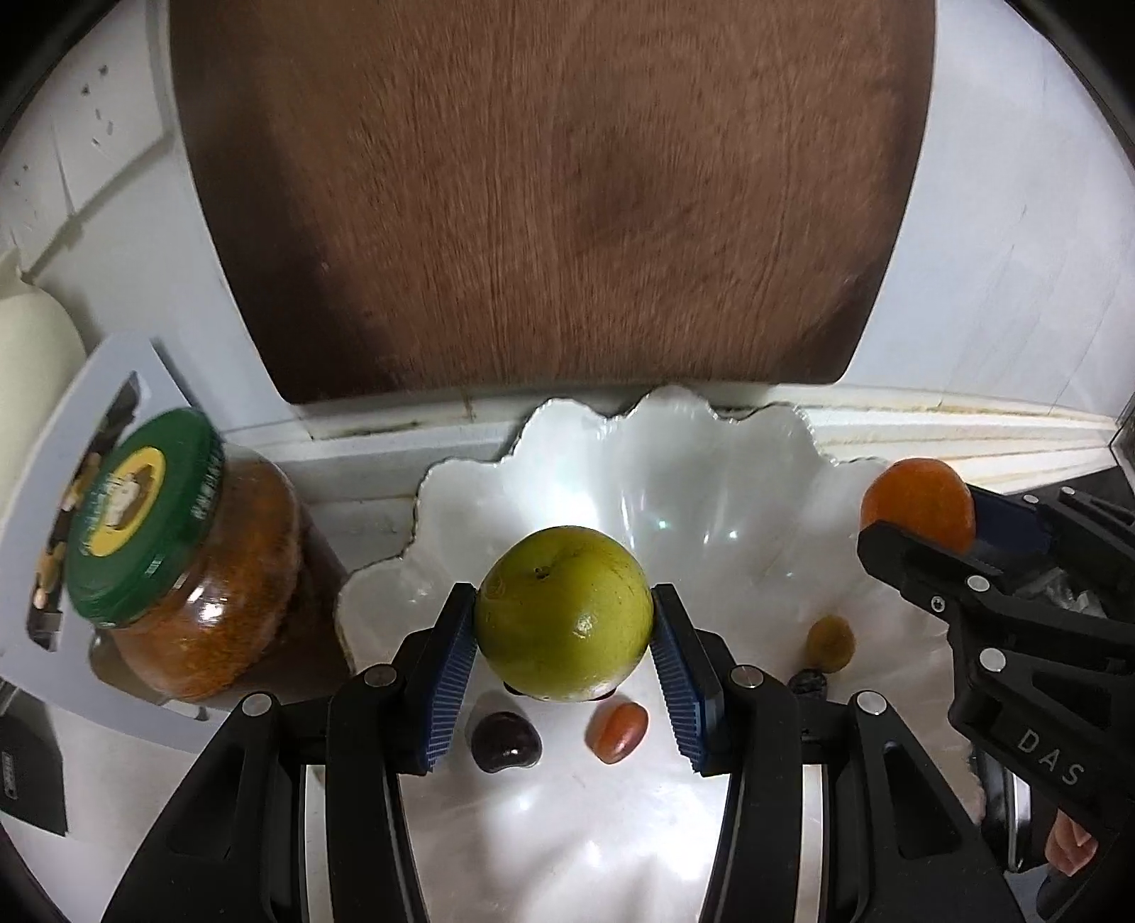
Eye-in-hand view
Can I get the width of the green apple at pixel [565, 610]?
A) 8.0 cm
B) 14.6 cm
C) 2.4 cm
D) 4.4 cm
D)
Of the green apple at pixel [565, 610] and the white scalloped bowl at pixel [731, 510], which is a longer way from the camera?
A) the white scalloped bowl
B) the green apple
A)
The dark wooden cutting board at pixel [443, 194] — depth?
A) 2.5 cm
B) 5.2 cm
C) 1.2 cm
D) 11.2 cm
D)
